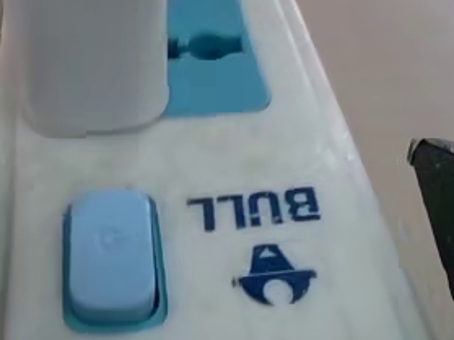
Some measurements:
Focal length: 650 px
> Quick one: depth of the blue switch near [111, 246]?
[1] 48 mm
[2] 28 mm
[3] 84 mm
[4] 16 mm
[3] 84 mm
> Estimate the blue switch near [111, 246]'s real width, not how big it looks in the image.
[1] 46 mm
[2] 24 mm
[3] 90 mm
[4] 12 mm
[4] 12 mm
> Let me know the length of the blue switch near [111, 246].
[1] 34 mm
[2] 19 mm
[3] 62 mm
[2] 19 mm
